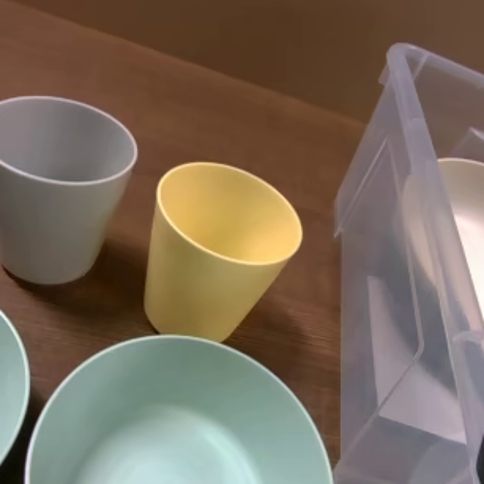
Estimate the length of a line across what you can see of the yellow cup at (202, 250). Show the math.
Real span ≈ 6.8 cm
Edges: (150, 243), (286, 262)
Span in pixels = √((286 − 150)² + (262 − 243)²) = 137 px
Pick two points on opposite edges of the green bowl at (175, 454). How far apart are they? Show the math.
Real span ≈ 11.7 cm
Edges: (32, 438), (319, 438)
Span in pixels = 319 − 32 = 287 px
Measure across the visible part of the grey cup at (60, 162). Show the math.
Real span ≈ 9.9 cm
Edges: (49, 98), (80, 275)
Span in pixels = √((80 − 49)² + (275 − 98)²) = 180 px
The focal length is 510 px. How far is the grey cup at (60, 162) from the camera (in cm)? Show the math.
Distance from the camera = focal length × real span ÷ span in pixels = 510 × 9.9 ÷ 180 = 28.1 cm
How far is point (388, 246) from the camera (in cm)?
29.7
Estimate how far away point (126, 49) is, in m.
0.55
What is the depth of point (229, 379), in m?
0.24
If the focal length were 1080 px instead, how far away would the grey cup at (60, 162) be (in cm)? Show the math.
Distance from the camera = focal length × real span ÷ span in pixels = 1080 × 9.9 ÷ 180 = 59.4 cm
